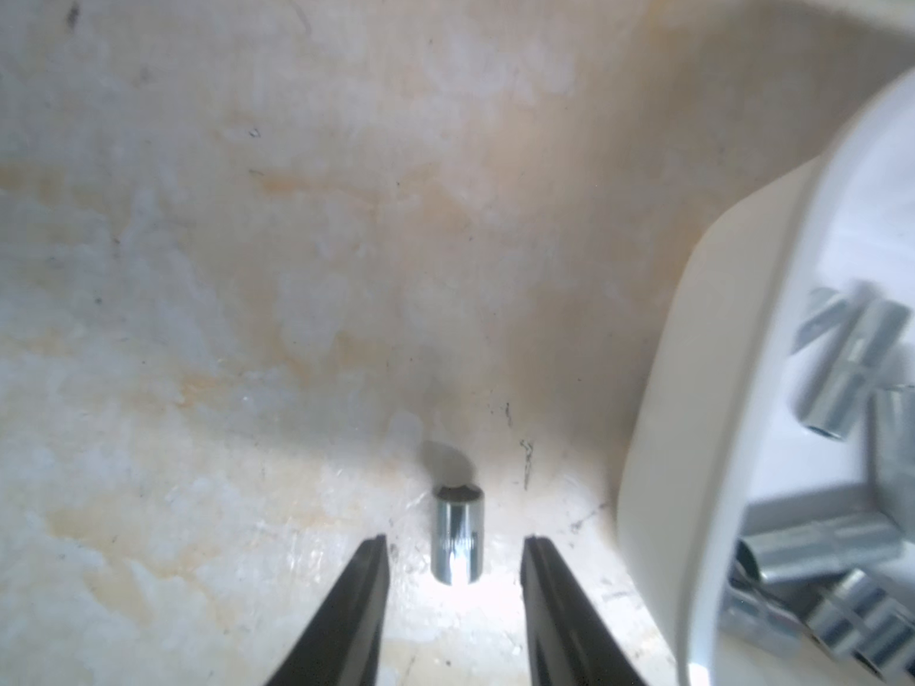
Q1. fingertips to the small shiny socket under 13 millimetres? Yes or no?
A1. No

